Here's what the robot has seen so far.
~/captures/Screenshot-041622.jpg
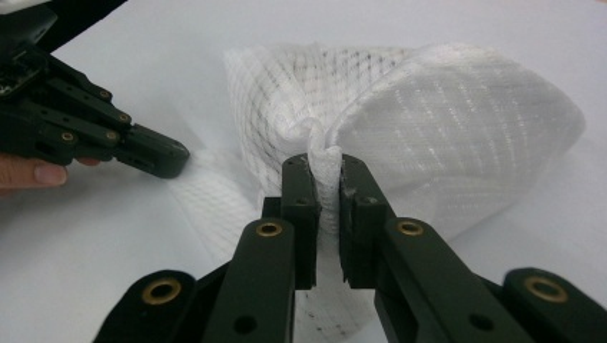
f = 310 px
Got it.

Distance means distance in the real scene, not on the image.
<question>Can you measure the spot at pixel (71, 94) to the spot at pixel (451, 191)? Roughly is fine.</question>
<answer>9 in.</answer>
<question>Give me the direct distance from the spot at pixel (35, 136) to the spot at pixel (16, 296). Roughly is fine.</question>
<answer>5 in.</answer>
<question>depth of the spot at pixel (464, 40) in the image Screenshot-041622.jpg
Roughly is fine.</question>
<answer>9 in.</answer>
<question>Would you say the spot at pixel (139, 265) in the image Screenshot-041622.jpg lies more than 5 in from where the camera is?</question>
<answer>Yes.</answer>
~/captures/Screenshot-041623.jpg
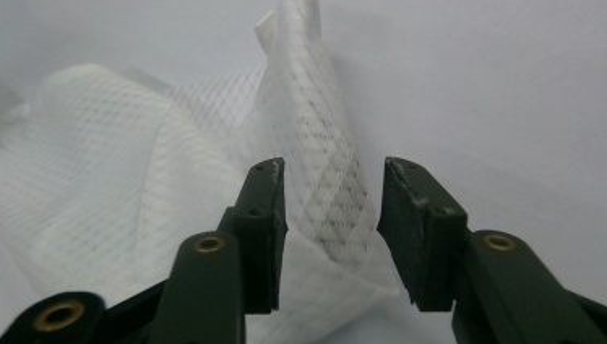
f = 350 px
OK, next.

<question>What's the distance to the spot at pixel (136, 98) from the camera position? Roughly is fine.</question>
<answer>9 in.</answer>
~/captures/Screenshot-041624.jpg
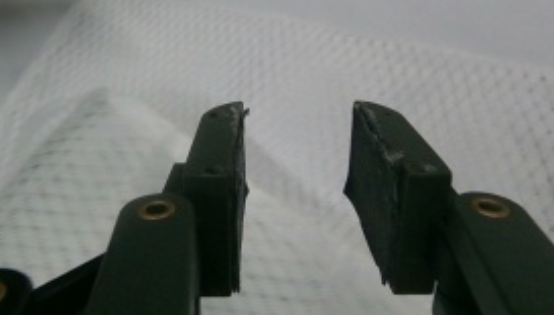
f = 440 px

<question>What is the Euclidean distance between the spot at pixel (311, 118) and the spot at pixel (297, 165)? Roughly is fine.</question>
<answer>1 in.</answer>
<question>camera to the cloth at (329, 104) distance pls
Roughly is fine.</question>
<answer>8 in.</answer>
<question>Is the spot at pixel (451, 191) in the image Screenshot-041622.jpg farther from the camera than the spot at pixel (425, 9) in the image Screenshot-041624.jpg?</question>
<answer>No.</answer>
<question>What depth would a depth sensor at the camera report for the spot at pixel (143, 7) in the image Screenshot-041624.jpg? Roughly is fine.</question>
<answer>11 in.</answer>
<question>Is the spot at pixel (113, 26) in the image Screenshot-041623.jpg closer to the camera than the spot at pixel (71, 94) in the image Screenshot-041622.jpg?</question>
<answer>No.</answer>
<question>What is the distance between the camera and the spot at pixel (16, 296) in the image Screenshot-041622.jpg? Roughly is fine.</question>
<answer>8 in.</answer>
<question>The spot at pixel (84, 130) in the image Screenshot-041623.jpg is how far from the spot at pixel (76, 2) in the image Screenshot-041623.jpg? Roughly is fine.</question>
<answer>7 in.</answer>
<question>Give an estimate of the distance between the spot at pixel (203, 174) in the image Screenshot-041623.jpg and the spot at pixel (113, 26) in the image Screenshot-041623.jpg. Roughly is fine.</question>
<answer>7 in.</answer>
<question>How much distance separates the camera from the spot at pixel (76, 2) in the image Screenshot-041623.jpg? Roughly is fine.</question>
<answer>13 in.</answer>
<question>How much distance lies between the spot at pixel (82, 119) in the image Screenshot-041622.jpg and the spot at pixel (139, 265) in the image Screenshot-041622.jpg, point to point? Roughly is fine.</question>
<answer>4 in.</answer>
